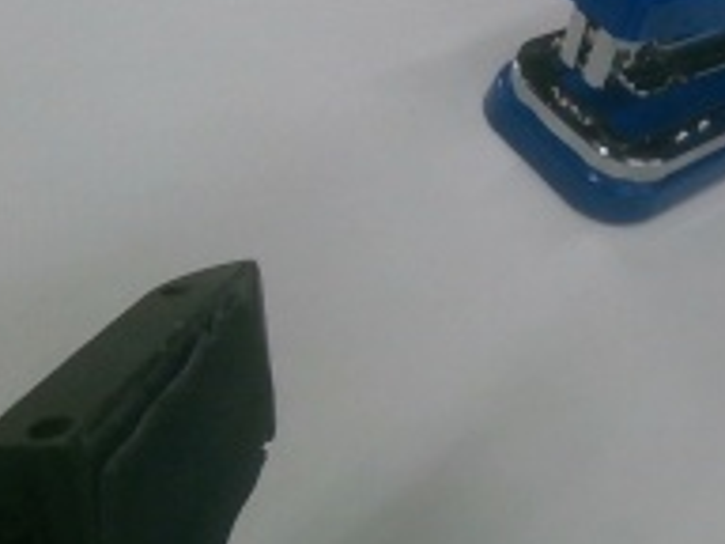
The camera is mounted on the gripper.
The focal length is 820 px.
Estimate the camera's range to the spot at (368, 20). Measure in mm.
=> Around 239 millimeters.
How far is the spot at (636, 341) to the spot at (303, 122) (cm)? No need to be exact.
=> Just about 10 centimeters.
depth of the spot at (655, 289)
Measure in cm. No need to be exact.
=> Maybe 18 centimeters.
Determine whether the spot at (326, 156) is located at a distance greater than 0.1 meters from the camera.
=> yep
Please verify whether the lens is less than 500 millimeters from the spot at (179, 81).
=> yep
